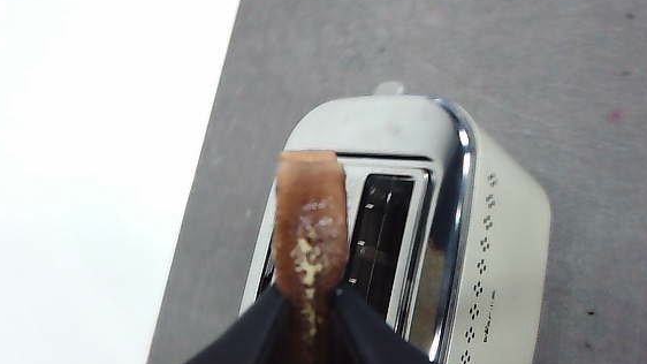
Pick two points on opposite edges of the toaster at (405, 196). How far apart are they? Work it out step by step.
True span ≈ 23.2 cm
Edges: (315, 108), (537, 326)
Apparent span = √((537 - 315)² + (326 - 108)²) = 311 px
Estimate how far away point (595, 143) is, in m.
0.432
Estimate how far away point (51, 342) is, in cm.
63.0
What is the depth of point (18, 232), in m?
0.597
